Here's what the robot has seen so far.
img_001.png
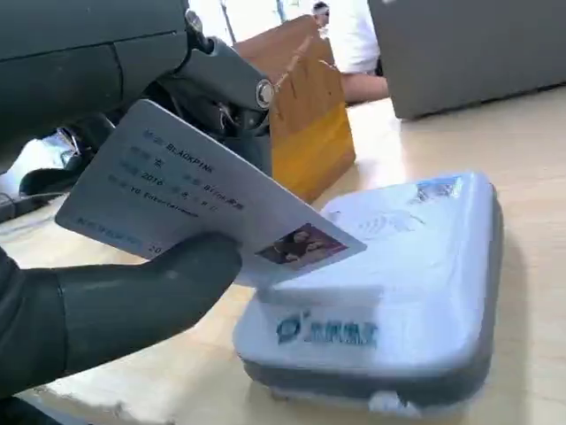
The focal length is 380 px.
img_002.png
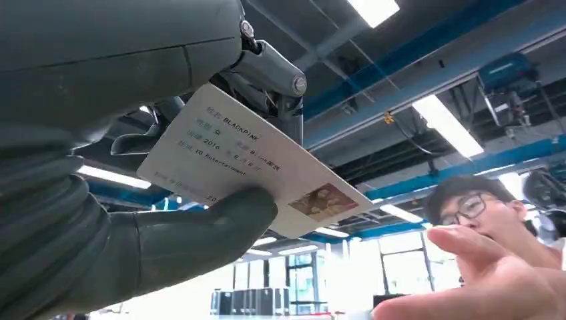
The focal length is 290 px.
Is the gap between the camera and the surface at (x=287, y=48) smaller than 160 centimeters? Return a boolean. false
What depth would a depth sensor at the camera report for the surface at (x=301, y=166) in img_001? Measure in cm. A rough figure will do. 29 centimeters
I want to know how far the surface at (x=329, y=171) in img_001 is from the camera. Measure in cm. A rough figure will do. 33 centimeters
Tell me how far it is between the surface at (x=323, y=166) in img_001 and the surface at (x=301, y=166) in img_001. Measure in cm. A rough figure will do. 3 centimeters
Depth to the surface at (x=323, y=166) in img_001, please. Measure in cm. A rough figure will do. 32 centimeters
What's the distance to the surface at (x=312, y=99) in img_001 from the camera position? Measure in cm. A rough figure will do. 30 centimeters
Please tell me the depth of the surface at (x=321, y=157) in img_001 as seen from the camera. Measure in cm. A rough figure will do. 32 centimeters
